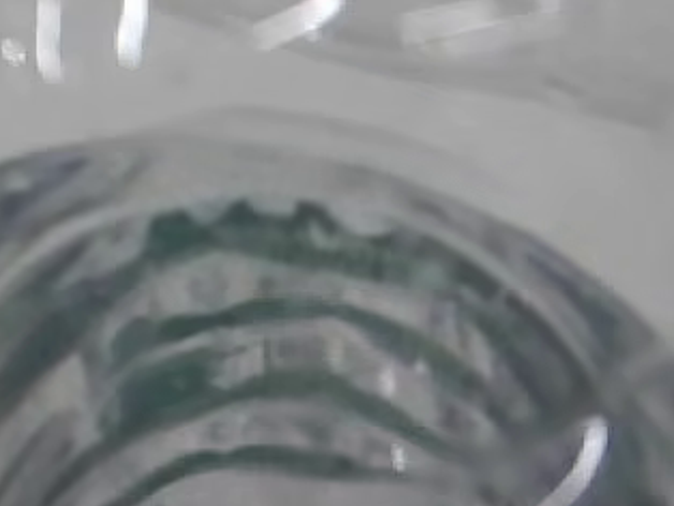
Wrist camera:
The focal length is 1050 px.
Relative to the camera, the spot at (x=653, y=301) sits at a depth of 352 mm.
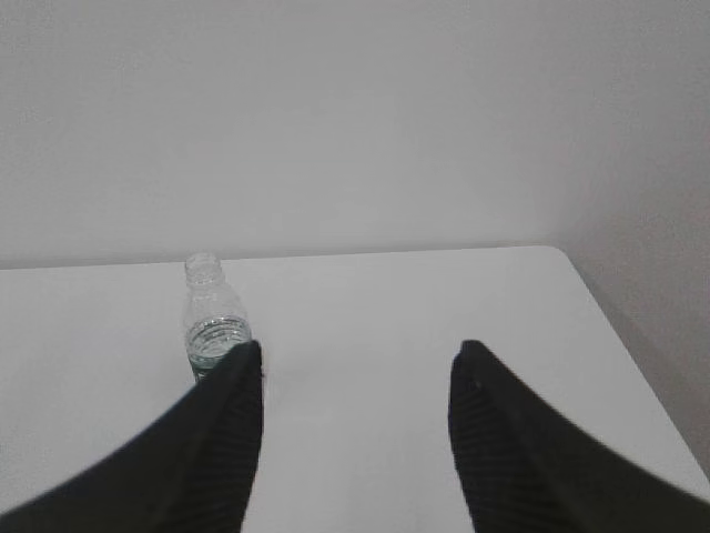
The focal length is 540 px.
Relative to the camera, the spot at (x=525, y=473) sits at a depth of 78 mm.
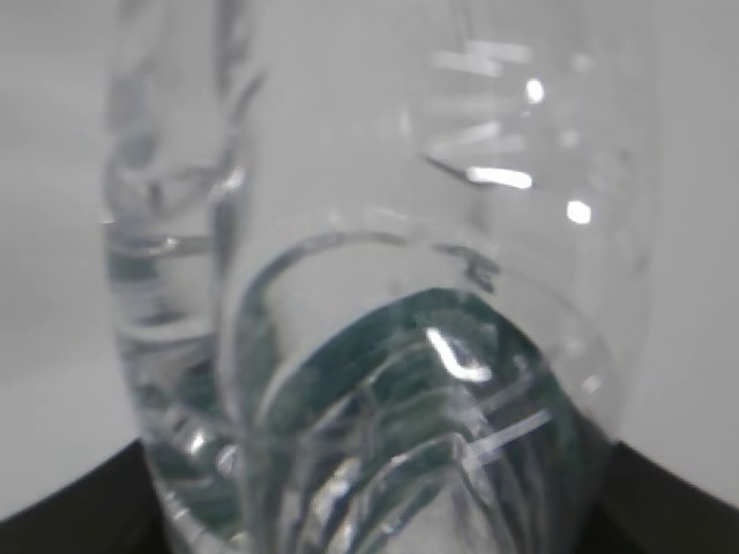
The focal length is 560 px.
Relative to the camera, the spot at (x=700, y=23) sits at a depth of 408 mm.
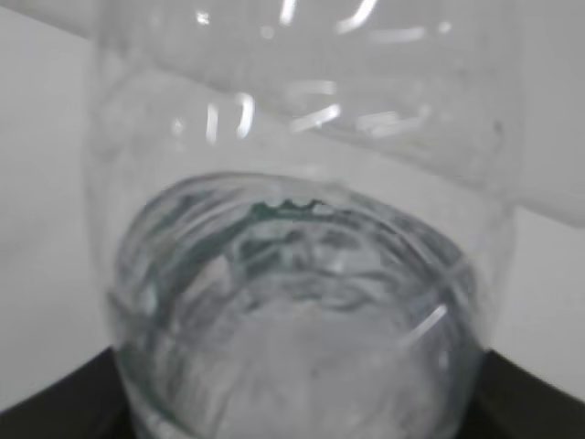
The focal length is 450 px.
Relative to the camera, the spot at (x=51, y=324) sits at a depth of 239 mm.
